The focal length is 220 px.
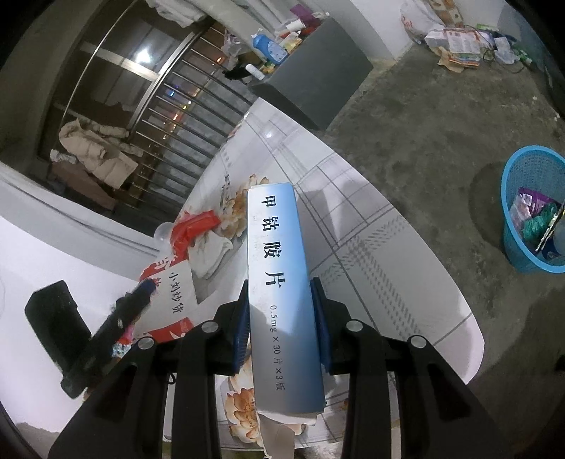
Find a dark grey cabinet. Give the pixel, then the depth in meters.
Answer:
(317,84), 0.865 meters

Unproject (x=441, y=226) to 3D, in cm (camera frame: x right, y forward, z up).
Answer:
(46.3, 49.7, 1.9)

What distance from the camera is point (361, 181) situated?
18.0cm

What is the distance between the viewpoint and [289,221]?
120 mm

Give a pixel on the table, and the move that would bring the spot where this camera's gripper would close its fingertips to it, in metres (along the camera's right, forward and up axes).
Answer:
(371, 254), offset (0.064, 0.017, 0.021)

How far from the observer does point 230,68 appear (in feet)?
4.722

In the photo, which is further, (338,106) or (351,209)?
(338,106)

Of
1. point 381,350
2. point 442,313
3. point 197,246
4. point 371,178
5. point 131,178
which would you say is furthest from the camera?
point 131,178

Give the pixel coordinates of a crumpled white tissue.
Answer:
[211, 250]

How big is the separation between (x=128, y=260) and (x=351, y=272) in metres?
1.583

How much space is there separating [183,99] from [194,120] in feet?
0.936

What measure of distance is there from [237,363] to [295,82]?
1.061 m

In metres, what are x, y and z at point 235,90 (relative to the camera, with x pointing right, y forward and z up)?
(-0.482, 1.932, 1.533)

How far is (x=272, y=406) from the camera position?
0.069 m

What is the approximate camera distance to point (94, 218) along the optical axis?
1096mm

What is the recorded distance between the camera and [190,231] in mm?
341

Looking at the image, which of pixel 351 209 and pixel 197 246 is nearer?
pixel 351 209

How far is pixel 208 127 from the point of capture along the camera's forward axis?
212.0 cm

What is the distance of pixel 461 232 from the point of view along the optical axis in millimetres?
444

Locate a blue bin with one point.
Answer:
(530, 208)

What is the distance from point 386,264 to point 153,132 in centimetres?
255.5
